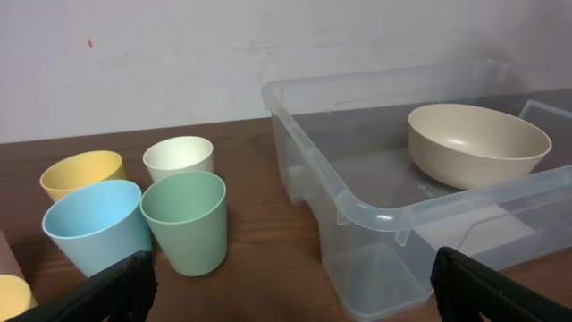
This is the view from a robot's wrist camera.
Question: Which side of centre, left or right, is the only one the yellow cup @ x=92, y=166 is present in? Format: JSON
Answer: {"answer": "left"}

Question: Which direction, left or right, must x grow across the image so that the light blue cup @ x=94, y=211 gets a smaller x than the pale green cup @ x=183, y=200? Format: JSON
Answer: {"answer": "right"}

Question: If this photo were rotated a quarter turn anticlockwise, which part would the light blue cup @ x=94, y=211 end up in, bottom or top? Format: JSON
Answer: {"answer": "bottom"}

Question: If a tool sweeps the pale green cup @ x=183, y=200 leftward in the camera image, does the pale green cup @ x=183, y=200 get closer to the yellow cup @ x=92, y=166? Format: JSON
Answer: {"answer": "yes"}

